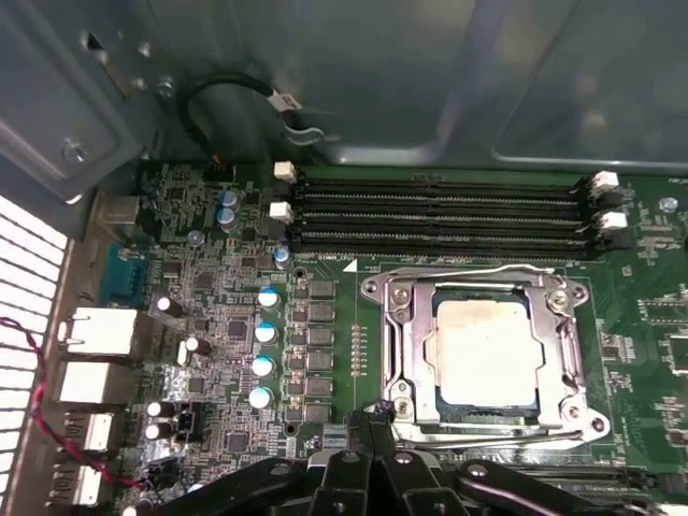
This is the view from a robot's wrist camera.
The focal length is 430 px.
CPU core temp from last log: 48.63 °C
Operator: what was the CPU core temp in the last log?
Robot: 48.63 °C
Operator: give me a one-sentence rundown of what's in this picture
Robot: A gripper reaches in from the bottom over a green motherboard in a metal computer case, with a CPU held in its socket, memory slots above it, and rear ports on the left.
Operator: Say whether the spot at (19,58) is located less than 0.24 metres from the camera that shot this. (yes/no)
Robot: Yes.
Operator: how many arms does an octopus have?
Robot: Eight arms
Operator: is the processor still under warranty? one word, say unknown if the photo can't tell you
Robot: Unknown
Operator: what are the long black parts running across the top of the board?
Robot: Memory (RAM) slots
